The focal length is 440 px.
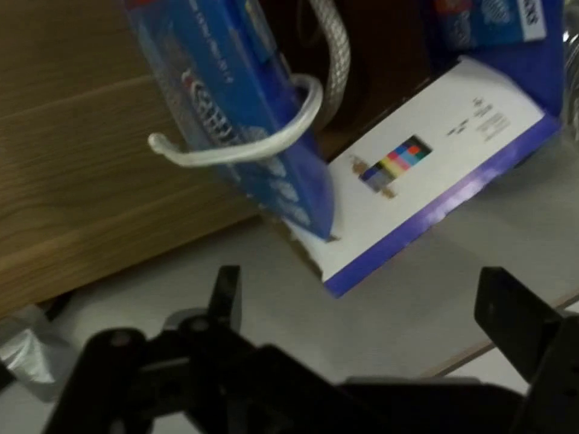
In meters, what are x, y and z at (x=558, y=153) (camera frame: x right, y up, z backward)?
(0.303, 0.072, -0.508)

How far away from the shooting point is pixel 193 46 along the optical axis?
180 millimetres

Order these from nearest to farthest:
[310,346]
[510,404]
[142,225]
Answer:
[510,404] → [310,346] → [142,225]

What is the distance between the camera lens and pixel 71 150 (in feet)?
1.191

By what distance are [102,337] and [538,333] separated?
0.118 meters

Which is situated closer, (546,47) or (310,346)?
(546,47)

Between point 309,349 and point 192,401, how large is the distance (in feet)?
0.756

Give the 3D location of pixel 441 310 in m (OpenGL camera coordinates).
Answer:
(0.117, -0.072, -0.343)

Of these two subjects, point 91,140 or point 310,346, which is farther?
point 91,140

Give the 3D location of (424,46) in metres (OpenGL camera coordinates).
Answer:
(0.090, 0.114, -0.298)

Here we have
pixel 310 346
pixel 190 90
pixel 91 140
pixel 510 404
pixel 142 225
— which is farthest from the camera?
pixel 142 225

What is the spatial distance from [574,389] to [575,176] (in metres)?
0.455

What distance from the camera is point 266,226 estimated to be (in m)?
0.477

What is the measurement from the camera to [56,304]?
0.406 metres

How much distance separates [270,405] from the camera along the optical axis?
8.3cm

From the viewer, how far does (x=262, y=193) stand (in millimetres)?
231

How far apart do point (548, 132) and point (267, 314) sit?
0.244 meters

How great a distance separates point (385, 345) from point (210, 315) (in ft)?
0.764

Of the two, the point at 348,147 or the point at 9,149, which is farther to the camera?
the point at 9,149

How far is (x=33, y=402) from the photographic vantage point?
336mm

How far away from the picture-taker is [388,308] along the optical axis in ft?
1.167

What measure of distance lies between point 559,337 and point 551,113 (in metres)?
0.183

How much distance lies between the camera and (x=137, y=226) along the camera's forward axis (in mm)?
411
